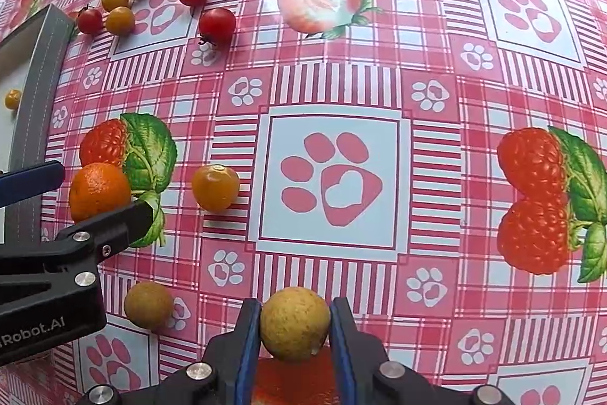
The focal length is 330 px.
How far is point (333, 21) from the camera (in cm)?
15.9
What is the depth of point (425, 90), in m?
0.149
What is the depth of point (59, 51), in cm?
19.8
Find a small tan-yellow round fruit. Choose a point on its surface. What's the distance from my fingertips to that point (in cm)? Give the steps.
Where the fingertips would meet: at (295, 316), depth: about 12.9 cm
Small tan-yellow round fruit: at (294, 318), depth: about 10.6 cm
Forward = object depth - fingertip depth = 10.6 - 12.9 = -2.3 cm
Right of the fingertips: about -0.1 cm
Down from the fingertips: about -0.6 cm
Total distance = sqrt(forward^2 + right^2 + down^2) = sqrt((-2.3)^2 + (-0.1)^2 + (-0.6)^2) = 2.4 cm
